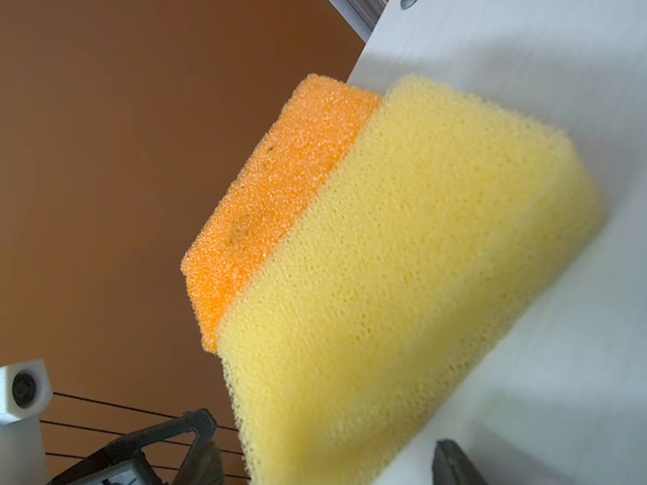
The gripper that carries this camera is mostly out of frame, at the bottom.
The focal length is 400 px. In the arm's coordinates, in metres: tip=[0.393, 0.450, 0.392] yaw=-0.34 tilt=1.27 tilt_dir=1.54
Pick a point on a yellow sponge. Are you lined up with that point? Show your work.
Yellow sponge: at (457, 209)
Where the gripper would land if lowered vertically: (338, 465)
Error right in the image ≈ 0.047 m
Error up in the image ≈ 0.044 m
Image right, in the arm's axes = (cos(yaw), sin(yaw)) = (cos(-0.34), sin(-0.34)) = (0.943, -0.333)
Image up, in the arm's axes = (-sin(yaw), cos(yaw)) = (0.333, 0.943)
Move = error right × image right + error up × image up = 0.047 × (0.943, -0.333) + 0.044 × (0.333, 0.943) = (0.059, 0.026) m
Target = tip + move = (0.393, 0.450) + (0.059, 0.026) = (0.452, 0.476) m
Length of the move = √(0.059² + 0.026²) = 0.064 m
Lined up (within 0.02 m)? 0.064 ≥ 0.02, so no
